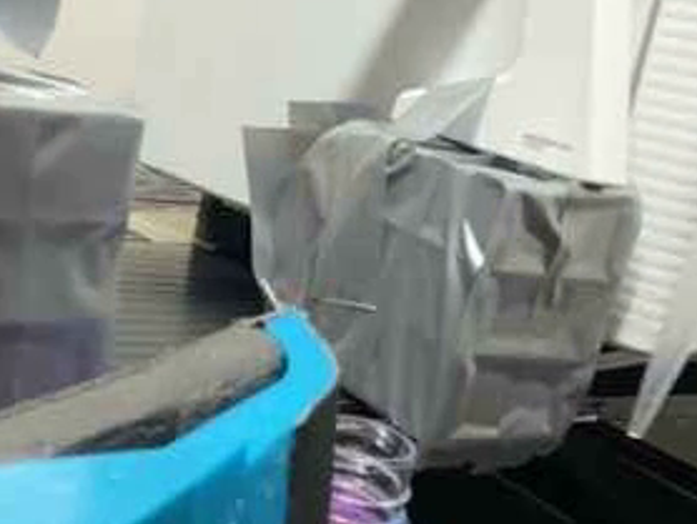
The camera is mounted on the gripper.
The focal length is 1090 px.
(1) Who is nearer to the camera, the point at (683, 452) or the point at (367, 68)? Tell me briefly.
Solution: The point at (367, 68) is closest.
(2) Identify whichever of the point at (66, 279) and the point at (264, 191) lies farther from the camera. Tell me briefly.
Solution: The point at (264, 191) is more distant.
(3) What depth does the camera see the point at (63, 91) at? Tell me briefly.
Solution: It's roughly 37.7 cm from the lens.
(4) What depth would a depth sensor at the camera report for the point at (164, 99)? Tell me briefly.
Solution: Roughly 70.4 cm from the viewpoint.
